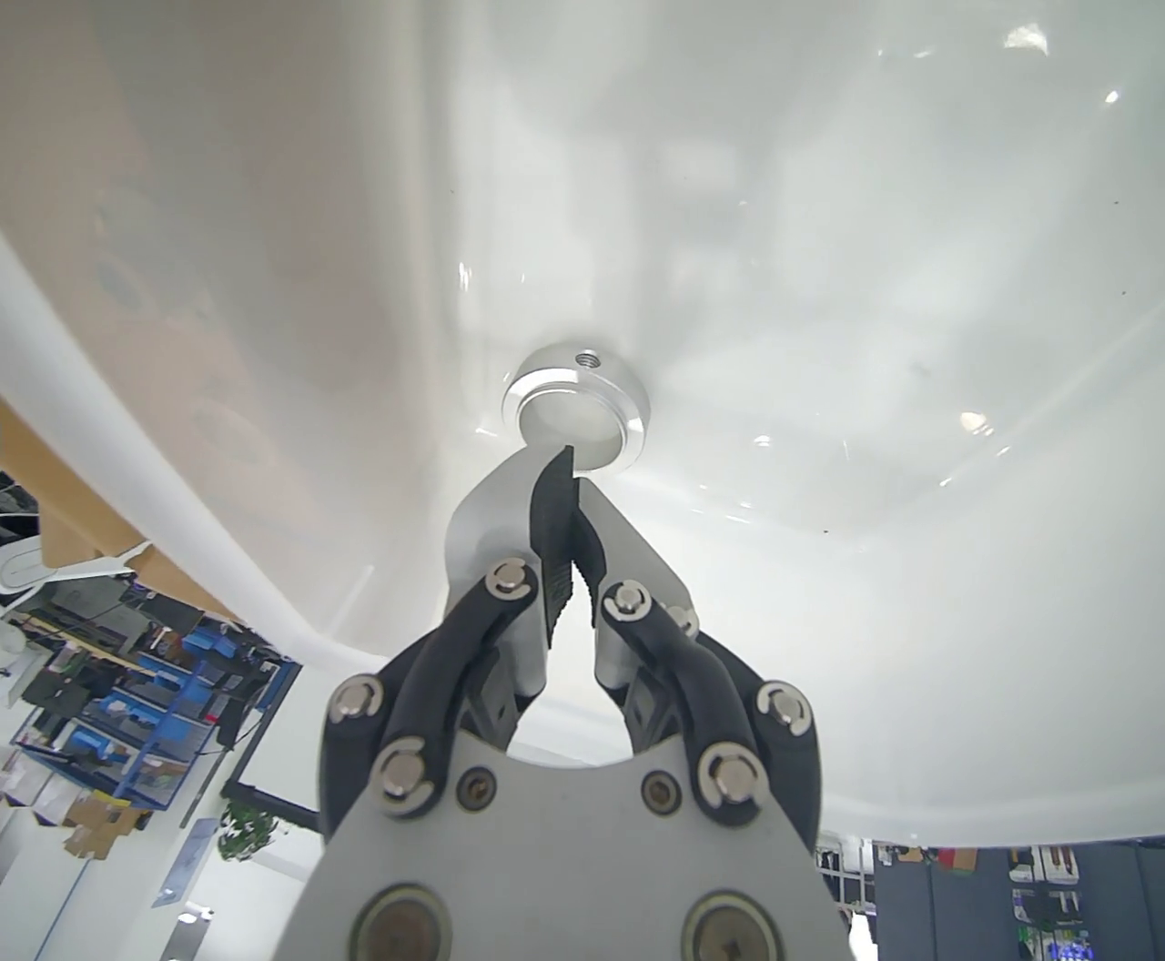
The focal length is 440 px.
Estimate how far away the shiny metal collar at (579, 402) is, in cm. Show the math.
True span ~ 4.6 cm
Endpoints: (517, 371), (644, 436)
Span in pixels = sqrt((644 - 517)**2 + (436 - 371)**2) = 143 px
Distance = focal length * true span / span in pixels = 440 * 4.6 / 143 = 14.2 cm
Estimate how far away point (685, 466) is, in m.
0.163
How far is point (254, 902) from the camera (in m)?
3.791
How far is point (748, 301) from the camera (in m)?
0.113
